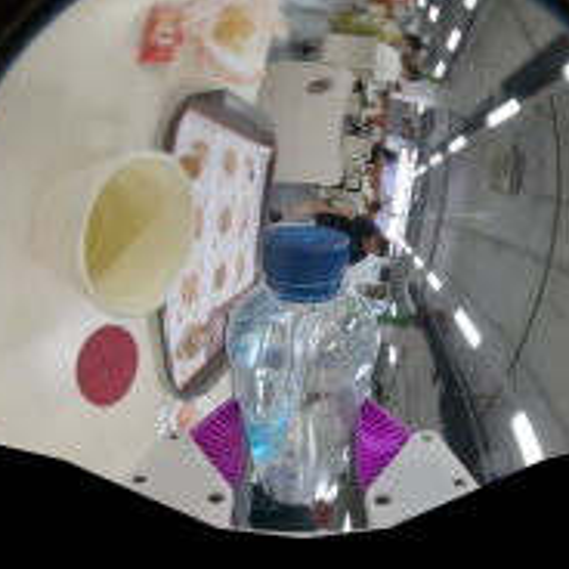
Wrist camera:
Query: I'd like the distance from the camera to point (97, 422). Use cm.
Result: 20 cm.
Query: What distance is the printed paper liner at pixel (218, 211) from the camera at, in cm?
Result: 37 cm.
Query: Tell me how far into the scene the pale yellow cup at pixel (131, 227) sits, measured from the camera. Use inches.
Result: 7 in.
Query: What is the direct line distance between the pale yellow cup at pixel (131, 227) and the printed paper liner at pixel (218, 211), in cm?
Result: 20 cm.
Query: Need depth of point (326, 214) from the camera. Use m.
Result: 2.61 m.
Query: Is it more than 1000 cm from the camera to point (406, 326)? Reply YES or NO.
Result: NO.
